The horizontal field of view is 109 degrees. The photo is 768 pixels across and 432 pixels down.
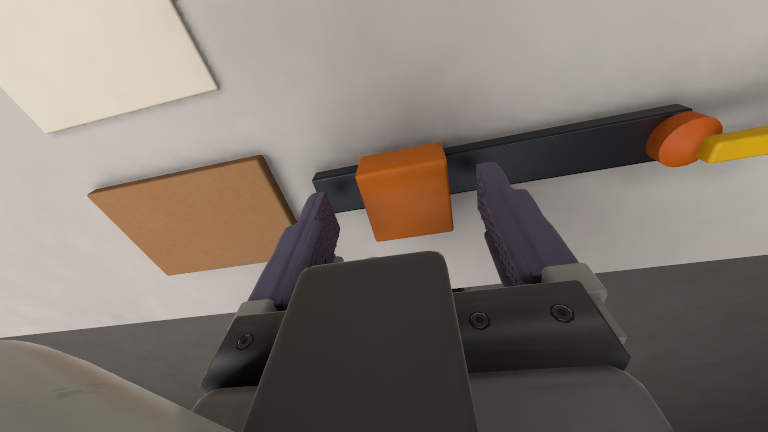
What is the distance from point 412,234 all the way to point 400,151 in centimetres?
5.1

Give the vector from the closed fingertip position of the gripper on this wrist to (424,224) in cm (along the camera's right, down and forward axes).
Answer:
(1.4, 1.5, 1.1)

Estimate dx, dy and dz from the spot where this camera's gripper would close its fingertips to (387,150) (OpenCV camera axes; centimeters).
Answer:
(-0.8, -3.3, 2.5)

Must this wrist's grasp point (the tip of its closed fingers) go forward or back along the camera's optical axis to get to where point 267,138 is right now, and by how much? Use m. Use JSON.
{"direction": "forward", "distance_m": 0.023}

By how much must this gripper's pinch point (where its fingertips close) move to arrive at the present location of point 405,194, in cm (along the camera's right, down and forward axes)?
(0.2, -0.2, -0.1)

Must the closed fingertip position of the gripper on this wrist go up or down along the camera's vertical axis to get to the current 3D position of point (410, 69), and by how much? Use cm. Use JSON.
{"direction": "up", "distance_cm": 7.1}

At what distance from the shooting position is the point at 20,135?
187 mm

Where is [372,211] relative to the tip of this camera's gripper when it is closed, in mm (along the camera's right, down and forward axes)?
(-17, 7, 7)

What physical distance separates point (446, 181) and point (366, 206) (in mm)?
48

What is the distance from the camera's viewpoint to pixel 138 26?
144 millimetres

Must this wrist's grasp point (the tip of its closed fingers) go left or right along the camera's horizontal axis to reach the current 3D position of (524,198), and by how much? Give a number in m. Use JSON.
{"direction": "right", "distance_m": 0.046}

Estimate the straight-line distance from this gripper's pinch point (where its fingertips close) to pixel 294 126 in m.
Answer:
0.084

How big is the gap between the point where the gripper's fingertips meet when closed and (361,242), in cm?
8.6

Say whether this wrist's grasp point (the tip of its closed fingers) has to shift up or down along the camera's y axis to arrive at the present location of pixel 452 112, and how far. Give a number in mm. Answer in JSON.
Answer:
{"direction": "up", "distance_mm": 52}

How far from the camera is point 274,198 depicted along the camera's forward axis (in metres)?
0.197

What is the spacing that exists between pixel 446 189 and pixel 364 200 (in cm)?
4.7

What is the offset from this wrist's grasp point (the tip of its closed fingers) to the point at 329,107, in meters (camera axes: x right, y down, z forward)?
(-0.043, -0.056, 0.010)

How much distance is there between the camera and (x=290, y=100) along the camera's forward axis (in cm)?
16.6

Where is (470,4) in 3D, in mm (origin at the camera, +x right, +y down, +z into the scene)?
(42, -103, 135)

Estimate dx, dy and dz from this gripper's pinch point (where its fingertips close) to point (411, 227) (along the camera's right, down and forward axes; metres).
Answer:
(0.007, 0.017, 0.013)
